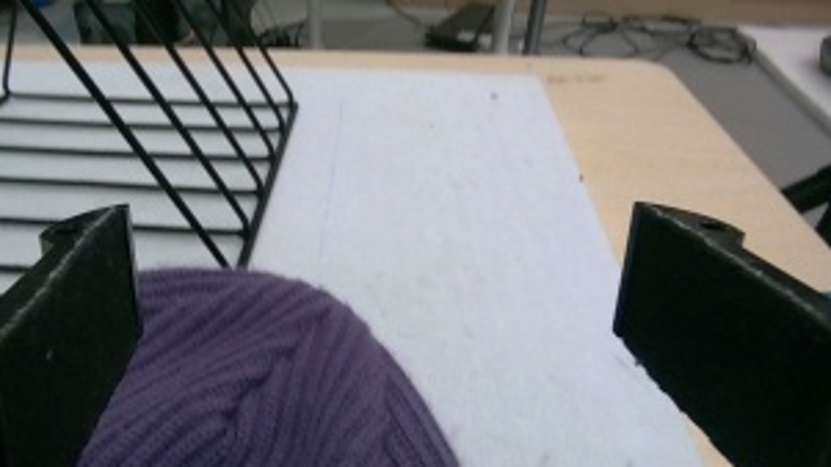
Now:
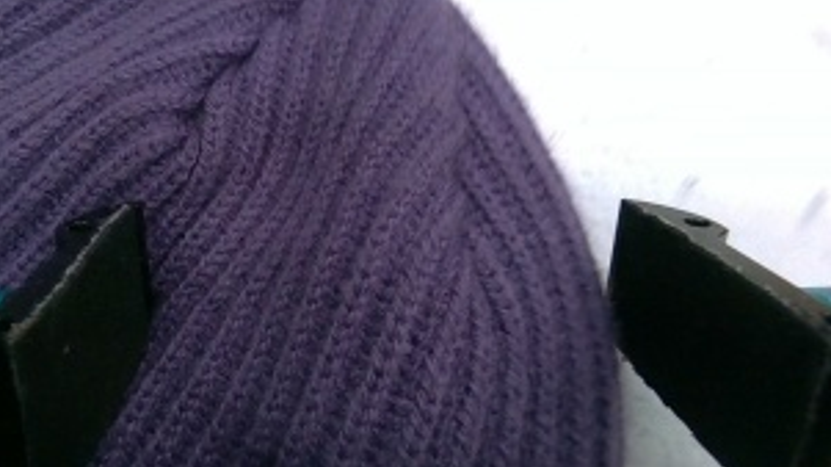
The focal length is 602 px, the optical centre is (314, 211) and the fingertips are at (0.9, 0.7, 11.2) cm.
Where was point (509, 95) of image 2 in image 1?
[418, 401]
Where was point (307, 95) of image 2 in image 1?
[299, 402]
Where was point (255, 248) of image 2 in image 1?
out of view
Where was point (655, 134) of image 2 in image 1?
[520, 425]
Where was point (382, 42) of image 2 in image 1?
[341, 371]
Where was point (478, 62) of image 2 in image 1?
[399, 382]
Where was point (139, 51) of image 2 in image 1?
[202, 377]
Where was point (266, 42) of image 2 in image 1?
[275, 371]
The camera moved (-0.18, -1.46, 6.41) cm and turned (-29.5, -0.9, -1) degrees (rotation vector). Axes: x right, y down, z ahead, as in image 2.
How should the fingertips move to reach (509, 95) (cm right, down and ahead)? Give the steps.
In image 1: (418, 401)
Lens distortion: small
With the camera's turn undone = (418, 401) rotated by (29.5, 0.9, 1) degrees = (425, 85)
Shift in x = 425 − 509 = -84 px
Pixels from centre = 425 − 314 = 111 px
Depth = (focal length × move right − pixels from centre × move ahead) ÷ shift = (602 × (-0.18) − 111 × 6.41) ÷ (-84) = (-108.36 − 711.51) ÷ (-84) = -819.87 ÷ (-84) = 9.8 cm
Right of the camera = (x − centre x) × depth ÷ focal length = (509 − 314) × 9.8 ÷ 602 = 3.2 cm
Down from the camera = (y − centre y) × depth ÷ focal length = (95 − 211) × 9.8 ÷ 602 = -1.9 cm
Offset = (right, down, depth) − fingertips = (3.2, -1.9, 9.8) − (0.9, 0.7, 11.2) = (2.3, -2.6, -1.4) cm
Between the fingers? no
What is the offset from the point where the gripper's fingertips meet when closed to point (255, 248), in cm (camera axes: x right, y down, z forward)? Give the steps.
In image 1: out of view, so can't triangulate
Estimated depth ≈ 9.2 cm
Right of the camera = (x − centre x) × depth ÷ focal length = (255 − 314) × 9.2 ÷ 602 = -0.9 cm
Down from the camera = (y − centre y) × depth ÷ focal length = (248 − 211) × 9.2 ÷ 602 = 0.6 cm
Offset = (right, down, depth) − fingertips = (-0.9, 0.6, 9.2) − (0.9, 0.7, 11.2) = (-1.8, -0.1, -2.0) cm
Between the fingers? yes
